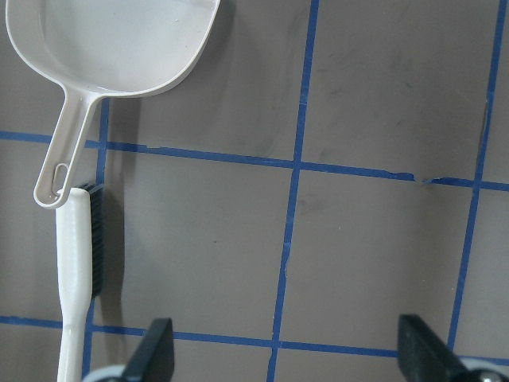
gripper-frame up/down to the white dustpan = 20.4cm up
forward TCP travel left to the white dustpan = 30.7cm
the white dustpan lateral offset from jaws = 20.1cm to the left
